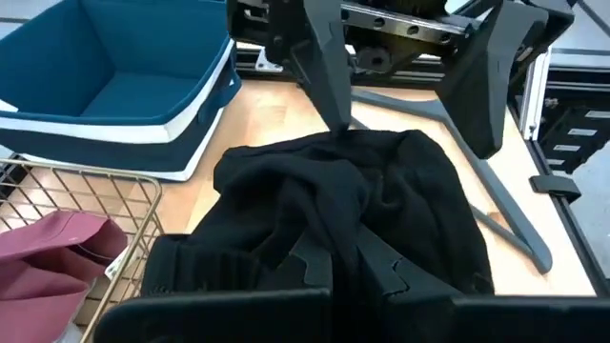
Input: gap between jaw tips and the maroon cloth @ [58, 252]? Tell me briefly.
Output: Distance from the fingertips to the maroon cloth: 29.6 centimetres.
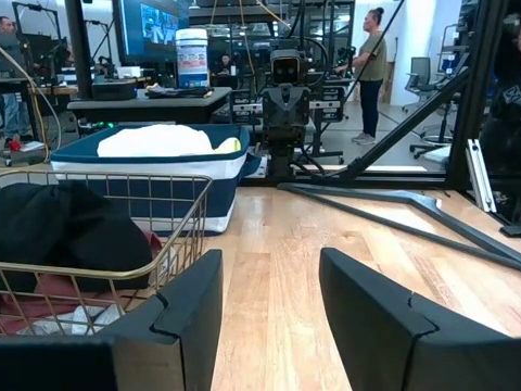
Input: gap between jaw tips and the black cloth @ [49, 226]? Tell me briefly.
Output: Distance from the fingertips to the black cloth @ [49, 226]: 26.3 centimetres.
